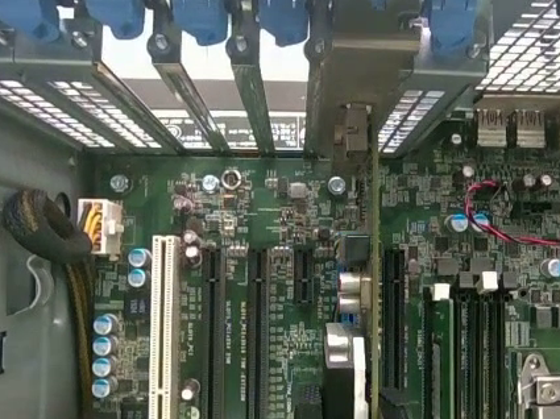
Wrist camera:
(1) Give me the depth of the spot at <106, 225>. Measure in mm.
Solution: 223 mm
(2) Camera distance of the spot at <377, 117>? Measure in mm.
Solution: 179 mm
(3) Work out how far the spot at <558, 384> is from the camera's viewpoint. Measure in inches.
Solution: 8.9 in
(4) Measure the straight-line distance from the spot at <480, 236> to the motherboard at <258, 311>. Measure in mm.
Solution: 109 mm
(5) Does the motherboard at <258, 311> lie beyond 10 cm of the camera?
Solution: Yes
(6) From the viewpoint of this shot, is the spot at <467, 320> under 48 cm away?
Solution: Yes
